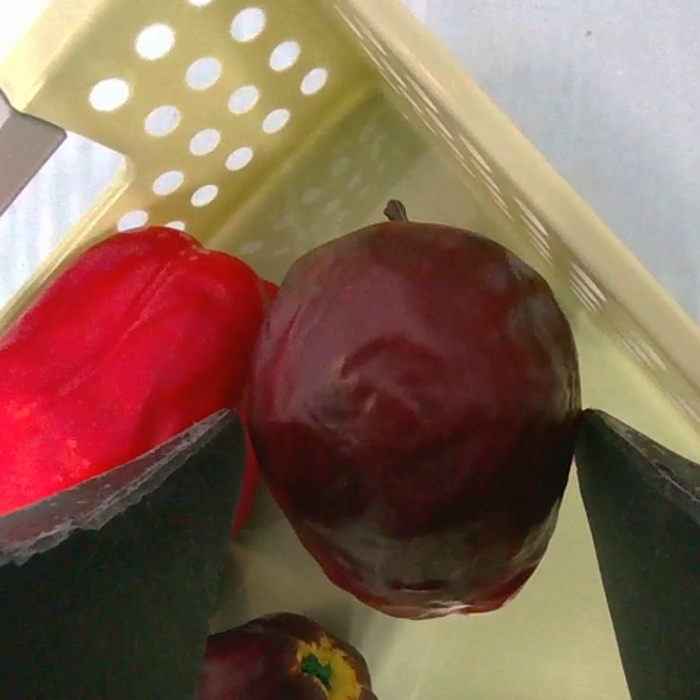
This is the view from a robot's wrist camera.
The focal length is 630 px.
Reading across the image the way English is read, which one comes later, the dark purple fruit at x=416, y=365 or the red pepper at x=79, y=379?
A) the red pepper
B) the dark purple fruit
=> B
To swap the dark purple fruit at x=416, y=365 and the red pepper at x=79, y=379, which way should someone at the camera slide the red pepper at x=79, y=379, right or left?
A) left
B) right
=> B
